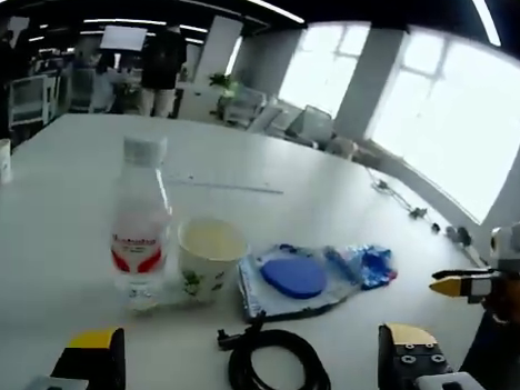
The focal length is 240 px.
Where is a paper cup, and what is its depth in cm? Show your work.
Position in the image: (213, 245)
Endpoints: (212, 219), (212, 300)
Size in pixels = 300 - 219 = 81 px
Physical size ≈ 9.0 cm
Depth = focal length × physical size / size in pixels = 240 × 9.0 / 81 = 26.7 cm
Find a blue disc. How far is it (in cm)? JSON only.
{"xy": [297, 278], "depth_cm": 32.8}
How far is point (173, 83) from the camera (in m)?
2.205
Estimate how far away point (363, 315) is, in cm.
31.8
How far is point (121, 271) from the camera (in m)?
0.184
